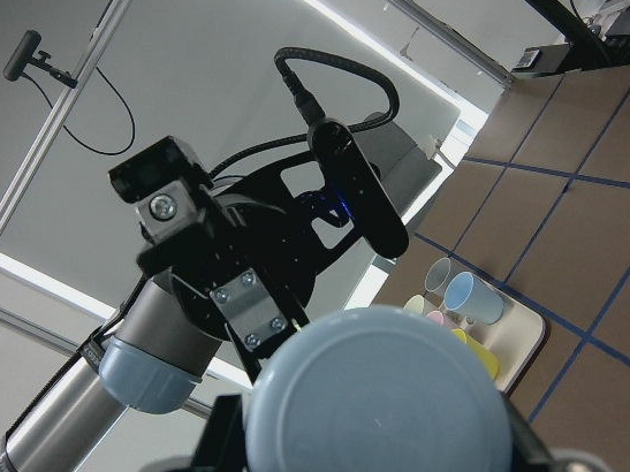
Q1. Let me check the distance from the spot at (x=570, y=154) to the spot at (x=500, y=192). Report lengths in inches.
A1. 7.4 inches

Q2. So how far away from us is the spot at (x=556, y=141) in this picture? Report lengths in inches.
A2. 42.3 inches

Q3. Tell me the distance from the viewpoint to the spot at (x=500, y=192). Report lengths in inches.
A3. 46.1 inches

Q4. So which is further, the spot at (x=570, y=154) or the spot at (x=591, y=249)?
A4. the spot at (x=570, y=154)

